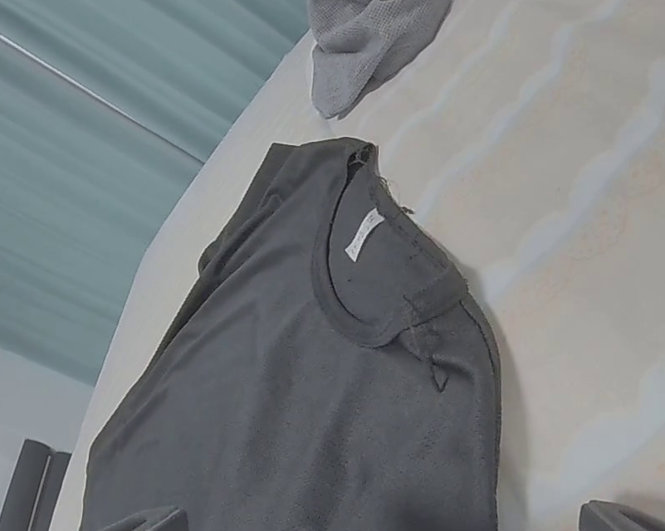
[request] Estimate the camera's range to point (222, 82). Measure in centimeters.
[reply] 156.8 cm
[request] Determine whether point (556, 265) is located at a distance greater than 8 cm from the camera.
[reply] yes
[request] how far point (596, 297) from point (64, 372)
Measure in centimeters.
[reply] 286.6 cm
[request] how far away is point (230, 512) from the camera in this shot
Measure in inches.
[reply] 8.6 in
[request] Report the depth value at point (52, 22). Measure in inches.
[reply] 52.7 in
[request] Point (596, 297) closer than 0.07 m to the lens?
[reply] no
